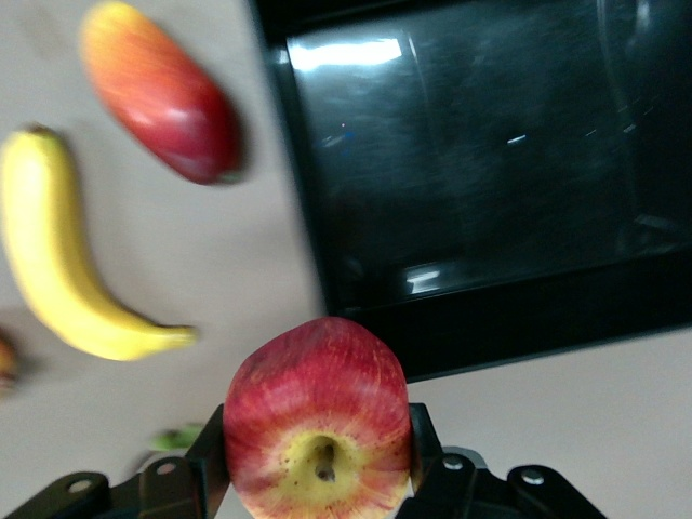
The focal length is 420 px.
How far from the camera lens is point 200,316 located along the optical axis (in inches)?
13.79

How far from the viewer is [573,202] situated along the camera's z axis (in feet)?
1.068

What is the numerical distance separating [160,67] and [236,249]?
0.451 feet

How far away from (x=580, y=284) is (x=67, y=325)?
1.279 ft

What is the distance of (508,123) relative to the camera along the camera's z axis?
307mm

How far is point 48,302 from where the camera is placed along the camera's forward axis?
1.000 feet

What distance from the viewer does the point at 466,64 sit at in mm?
294

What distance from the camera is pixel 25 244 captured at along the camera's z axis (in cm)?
29.1

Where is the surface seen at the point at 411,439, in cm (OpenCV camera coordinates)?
(2.0, 5.7, 13.6)

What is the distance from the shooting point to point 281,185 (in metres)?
0.319

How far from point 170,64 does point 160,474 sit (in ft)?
0.766

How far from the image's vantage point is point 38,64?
0.292 m

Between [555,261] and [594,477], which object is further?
[594,477]

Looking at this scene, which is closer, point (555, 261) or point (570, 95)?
point (570, 95)

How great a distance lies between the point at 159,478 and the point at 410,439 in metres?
0.076

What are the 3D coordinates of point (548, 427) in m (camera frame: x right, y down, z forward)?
(0.188, 0.154, 0.391)

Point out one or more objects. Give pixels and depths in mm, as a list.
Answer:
- apple (317, 427): 130 mm

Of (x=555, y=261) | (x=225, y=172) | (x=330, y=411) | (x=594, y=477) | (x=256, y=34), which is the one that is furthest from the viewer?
(x=594, y=477)
